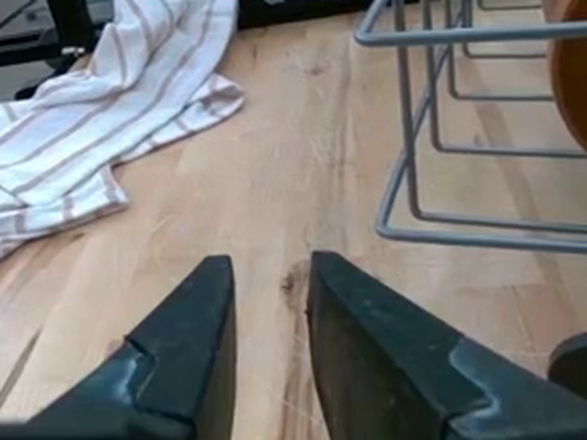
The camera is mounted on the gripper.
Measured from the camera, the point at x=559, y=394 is 6.8cm away.
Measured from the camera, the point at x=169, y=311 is 8.1cm away.
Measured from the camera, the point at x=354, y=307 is 8.7cm away.
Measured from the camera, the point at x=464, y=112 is 50.3cm away.
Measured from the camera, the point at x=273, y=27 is 74.7cm away.
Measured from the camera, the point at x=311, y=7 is 75.1cm away.
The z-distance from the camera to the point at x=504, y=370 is 7.1cm.
